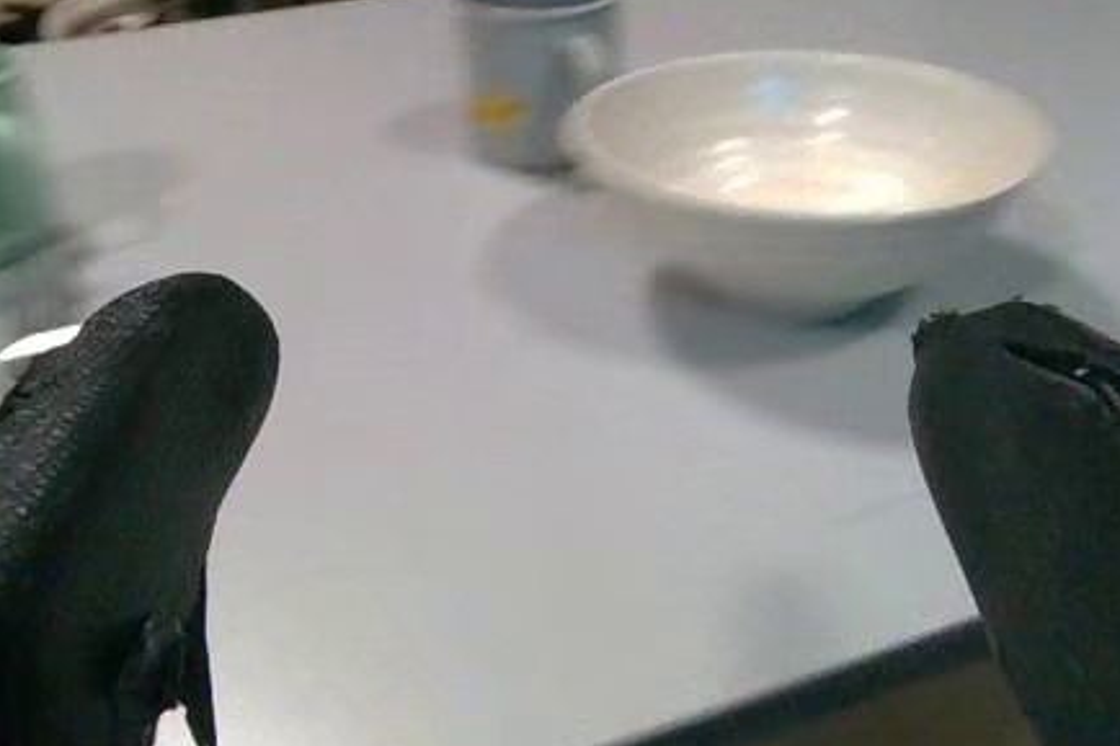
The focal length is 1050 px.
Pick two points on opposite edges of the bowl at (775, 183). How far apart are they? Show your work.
Actual size: about 12.5 cm
Opposite edges: (597, 183), (1028, 183)
Size in the image = 1028 - 597 = 431 px
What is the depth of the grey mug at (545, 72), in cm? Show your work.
Actual size: about 6.8 cm
Opposite edges: (466, 78), (621, 67)
Size in the image = sqrt((621 - 466)^2 + (78 - 67)^2) = 155 px
Depth = focal length * actual size / size in the image = 1050 * 6.8 / 155 = 46.1 cm
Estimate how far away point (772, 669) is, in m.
0.233
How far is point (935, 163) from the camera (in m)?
0.371
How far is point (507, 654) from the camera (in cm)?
24.3
